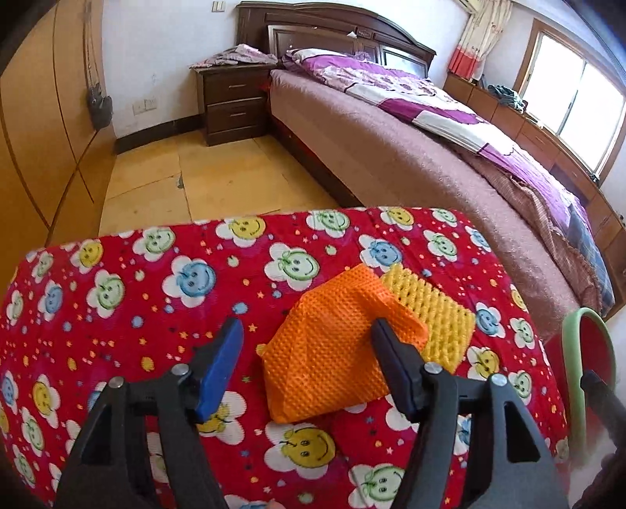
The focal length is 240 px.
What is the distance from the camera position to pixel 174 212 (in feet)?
3.054

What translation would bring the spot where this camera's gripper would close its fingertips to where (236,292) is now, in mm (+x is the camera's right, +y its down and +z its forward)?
(-48, -13, 20)

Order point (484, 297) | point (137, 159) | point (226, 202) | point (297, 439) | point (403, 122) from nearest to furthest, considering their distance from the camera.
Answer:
point (297, 439) < point (484, 297) < point (403, 122) < point (226, 202) < point (137, 159)

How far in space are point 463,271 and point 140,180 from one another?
4.762ft

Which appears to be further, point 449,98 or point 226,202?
point 449,98

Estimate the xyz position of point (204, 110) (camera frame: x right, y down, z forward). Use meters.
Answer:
(-0.625, -0.875, 1.118)

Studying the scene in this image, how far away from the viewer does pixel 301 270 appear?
0.168 m

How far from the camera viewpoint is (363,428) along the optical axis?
0.109 meters

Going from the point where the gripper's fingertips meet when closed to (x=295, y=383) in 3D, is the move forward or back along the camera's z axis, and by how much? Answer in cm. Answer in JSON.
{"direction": "back", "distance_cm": 2.7}

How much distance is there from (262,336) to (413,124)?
0.953 meters

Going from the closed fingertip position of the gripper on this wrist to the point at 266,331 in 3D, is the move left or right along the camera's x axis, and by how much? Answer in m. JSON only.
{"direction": "left", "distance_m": 0.026}

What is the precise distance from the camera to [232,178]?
1117 millimetres

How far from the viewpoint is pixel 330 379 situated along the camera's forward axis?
105 millimetres

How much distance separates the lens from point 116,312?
123mm

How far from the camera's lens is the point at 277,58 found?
3.699ft

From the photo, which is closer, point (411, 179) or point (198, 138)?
point (411, 179)

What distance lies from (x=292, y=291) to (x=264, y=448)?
0.101 metres

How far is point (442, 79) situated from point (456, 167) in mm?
2722

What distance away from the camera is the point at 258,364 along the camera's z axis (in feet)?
0.412

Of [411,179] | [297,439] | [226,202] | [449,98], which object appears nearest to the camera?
[297,439]

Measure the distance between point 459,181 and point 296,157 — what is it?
36.47 inches

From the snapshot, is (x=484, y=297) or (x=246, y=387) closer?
(x=246, y=387)

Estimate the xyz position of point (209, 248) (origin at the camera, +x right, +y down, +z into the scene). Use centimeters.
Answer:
(-7.4, -0.8, 16.7)

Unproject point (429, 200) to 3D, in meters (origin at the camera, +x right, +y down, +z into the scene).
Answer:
(0.343, -0.169, 0.617)

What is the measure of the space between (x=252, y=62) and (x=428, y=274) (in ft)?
4.896

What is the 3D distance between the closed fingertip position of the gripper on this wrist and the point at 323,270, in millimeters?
49

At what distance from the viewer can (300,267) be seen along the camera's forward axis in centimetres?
16.9
